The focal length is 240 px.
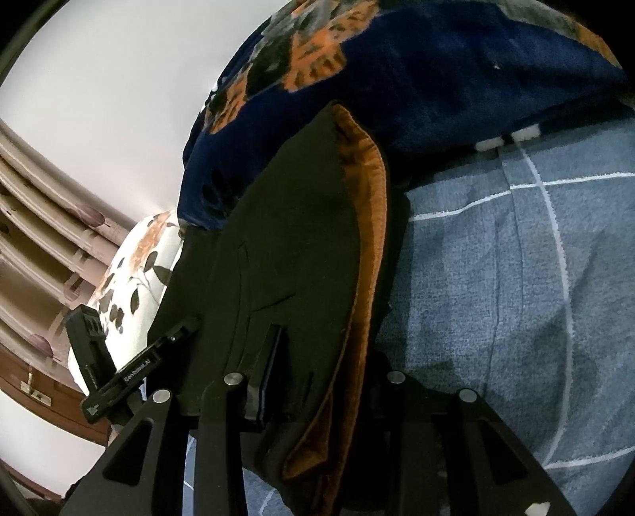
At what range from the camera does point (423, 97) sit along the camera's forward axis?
7.2 cm

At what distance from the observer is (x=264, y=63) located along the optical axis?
0.354 feet

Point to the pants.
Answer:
(286, 246)

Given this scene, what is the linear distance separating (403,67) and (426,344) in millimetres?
108

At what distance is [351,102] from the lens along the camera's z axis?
0.290 ft

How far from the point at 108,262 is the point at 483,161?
1.133m

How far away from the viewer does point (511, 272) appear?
0.210ft

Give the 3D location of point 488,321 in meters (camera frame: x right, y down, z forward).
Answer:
(0.058, 0.017, 0.065)

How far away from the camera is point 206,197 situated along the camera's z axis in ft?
0.643

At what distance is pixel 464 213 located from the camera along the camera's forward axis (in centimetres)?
8.8

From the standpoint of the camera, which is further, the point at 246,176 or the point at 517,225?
the point at 246,176

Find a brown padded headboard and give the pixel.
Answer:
[36,246]

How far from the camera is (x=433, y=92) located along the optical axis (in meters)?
0.069

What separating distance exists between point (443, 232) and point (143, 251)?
611mm

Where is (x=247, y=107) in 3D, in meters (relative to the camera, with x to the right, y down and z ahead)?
(-0.041, -0.100, 0.123)

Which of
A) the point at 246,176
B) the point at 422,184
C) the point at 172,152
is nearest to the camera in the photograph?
the point at 422,184

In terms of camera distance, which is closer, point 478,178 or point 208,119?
point 478,178

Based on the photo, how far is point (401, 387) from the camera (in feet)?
0.226

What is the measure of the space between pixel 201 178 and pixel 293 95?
0.121 metres
